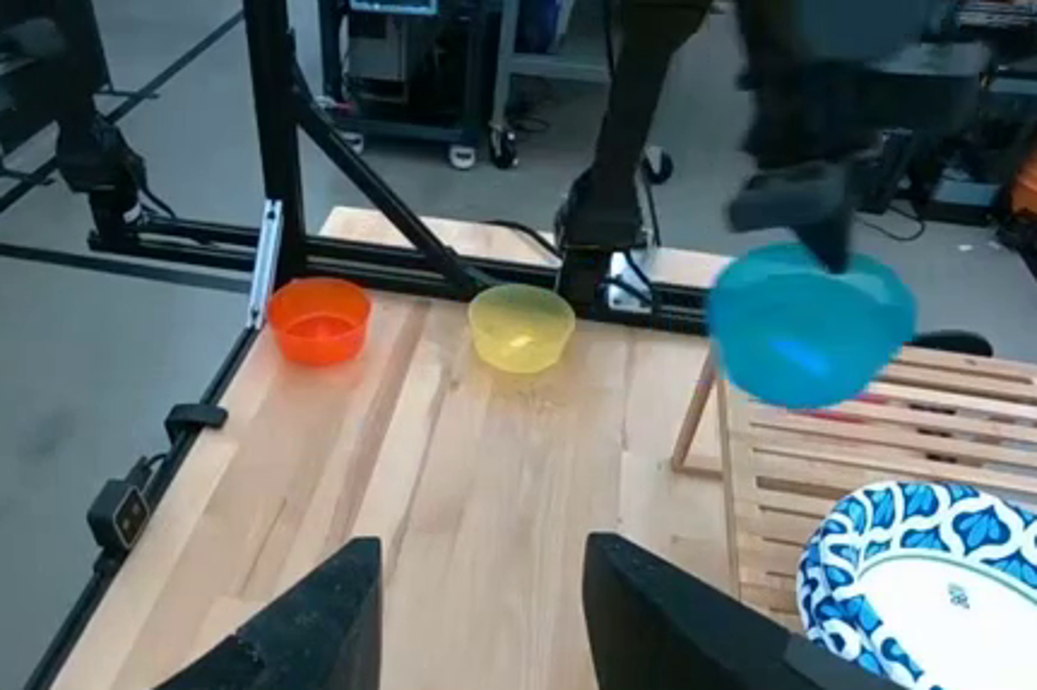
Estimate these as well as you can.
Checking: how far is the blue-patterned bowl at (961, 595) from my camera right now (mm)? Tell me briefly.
The z-distance from the camera to the blue-patterned bowl at (961, 595) is 433mm.

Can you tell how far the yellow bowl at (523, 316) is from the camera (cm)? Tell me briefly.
The depth of the yellow bowl at (523, 316) is 87.0cm.

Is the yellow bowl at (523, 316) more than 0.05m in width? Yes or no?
yes

